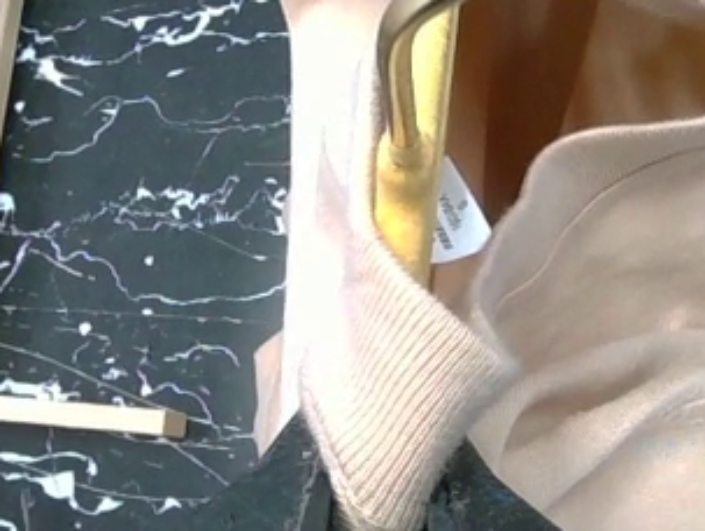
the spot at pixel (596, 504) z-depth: 174 mm.
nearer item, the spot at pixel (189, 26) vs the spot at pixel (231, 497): The spot at pixel (231, 497).
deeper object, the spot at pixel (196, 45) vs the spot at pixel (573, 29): The spot at pixel (196, 45).
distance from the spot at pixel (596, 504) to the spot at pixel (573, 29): 98 mm.
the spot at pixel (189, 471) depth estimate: 444 mm.
